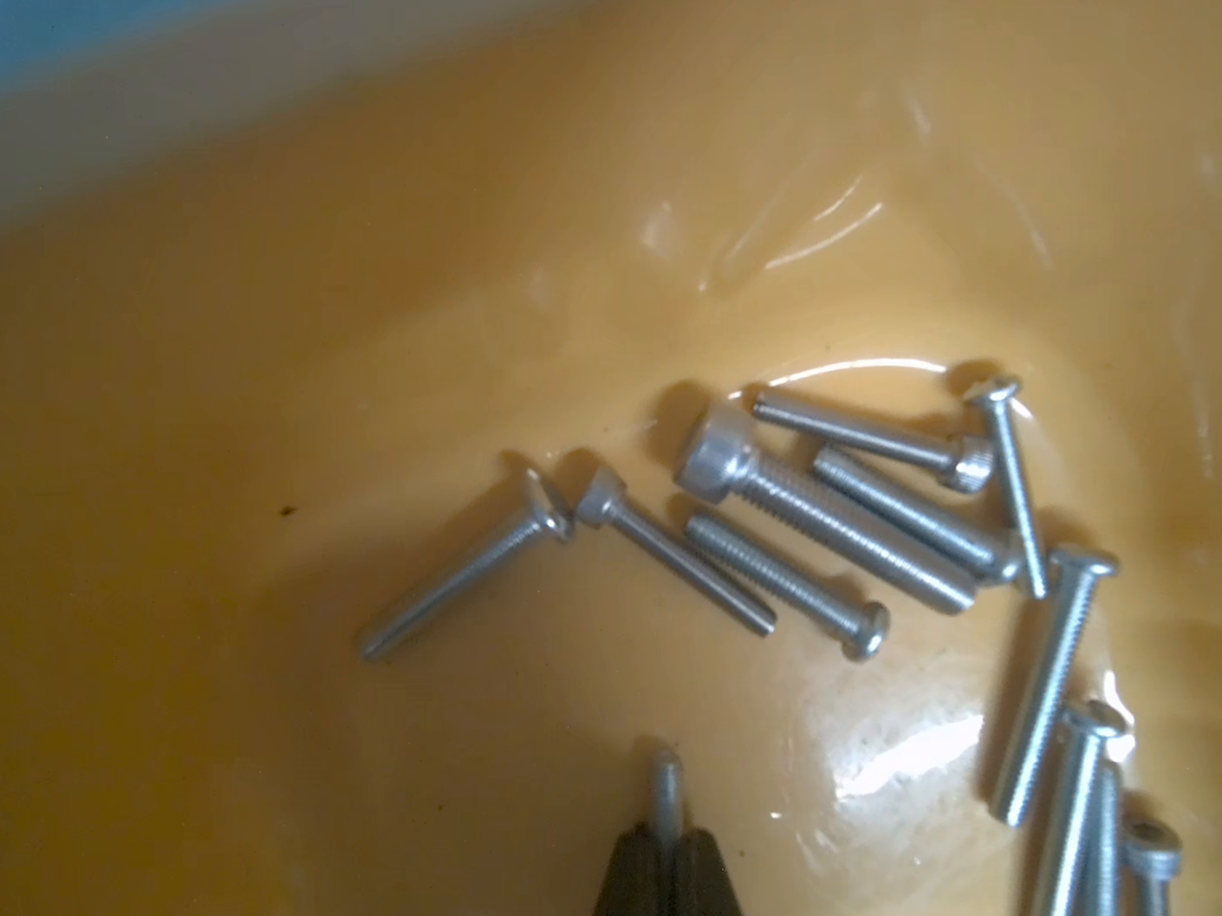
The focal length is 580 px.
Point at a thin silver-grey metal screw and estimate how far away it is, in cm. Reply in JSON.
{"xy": [724, 466], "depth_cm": 8.5}
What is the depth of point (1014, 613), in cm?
9.1
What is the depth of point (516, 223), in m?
0.082
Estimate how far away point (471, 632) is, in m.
0.089
